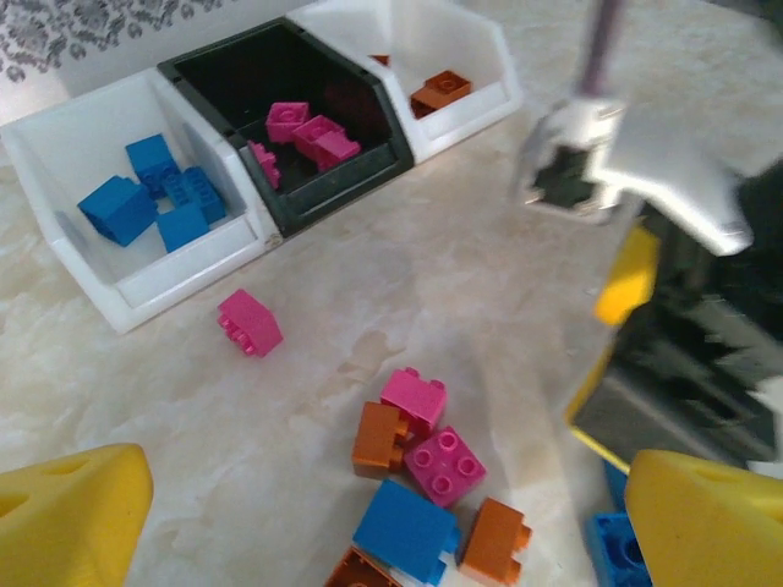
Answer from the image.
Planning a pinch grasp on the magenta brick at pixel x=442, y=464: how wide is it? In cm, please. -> 3.1
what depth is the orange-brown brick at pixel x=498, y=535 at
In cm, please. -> 21.7
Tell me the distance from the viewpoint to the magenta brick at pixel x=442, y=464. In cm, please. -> 24.9
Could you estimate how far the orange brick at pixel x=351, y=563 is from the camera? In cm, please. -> 22.3
